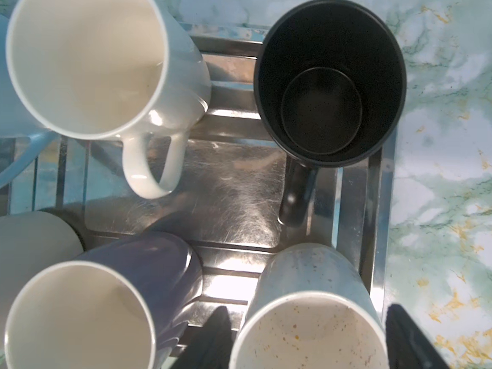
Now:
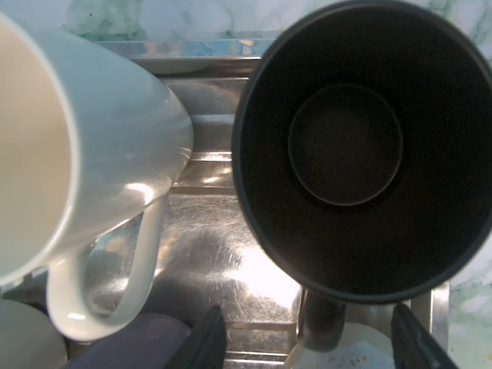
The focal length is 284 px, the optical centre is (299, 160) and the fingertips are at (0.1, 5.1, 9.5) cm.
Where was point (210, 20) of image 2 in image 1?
[231, 14]
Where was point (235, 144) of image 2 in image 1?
[255, 85]
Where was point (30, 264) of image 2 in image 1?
[115, 131]
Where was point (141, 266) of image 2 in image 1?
[171, 170]
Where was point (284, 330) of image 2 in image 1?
[265, 253]
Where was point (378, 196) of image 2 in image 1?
[343, 149]
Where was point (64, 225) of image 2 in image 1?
[143, 114]
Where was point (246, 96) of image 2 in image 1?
[259, 56]
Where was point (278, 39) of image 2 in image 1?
[284, 16]
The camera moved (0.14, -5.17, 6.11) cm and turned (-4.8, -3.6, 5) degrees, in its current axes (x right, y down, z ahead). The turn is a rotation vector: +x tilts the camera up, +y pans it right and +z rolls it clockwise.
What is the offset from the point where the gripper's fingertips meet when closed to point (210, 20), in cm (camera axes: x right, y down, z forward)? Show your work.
Same point in image 1: (231, 14)
Lens distortion: small, but non-square pixels can throw off triangulation
Depth by eye ≈ 18.0 cm
Right of the camera ≈ -5.7 cm
Down from the camera ≈ -8.3 cm
Offset = (right, down, depth) - fingertips = (-5.7, -8.3, 18.0) - (0.1, 5.1, 9.5) = (-5.8, -13.4, 8.5) cm
If I closed now, would that point be between the fingertips? no
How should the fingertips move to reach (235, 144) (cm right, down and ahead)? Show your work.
Same point in image 1: (255, 85)
Lens distortion: small, but non-square pixels can throw off triangulation
Depth by eye ≈ 7.9 cm
Right of the camera = (x - centre x) * depth / focal length = (235 - 299) * 7.9 / 284 = -1.8 cm
Down from the camera = (y - centre y) * depth / focal length = (144 - 160) * 7.9 / 284 = -0.4 cm
Offset = (right, down, depth) - fingertips = (-1.8, -0.4, 7.9) - (0.1, 5.1, 9.5) = (-1.9, -5.5, -1.6) cm
If I closed now, would that point be between the fingertips? no
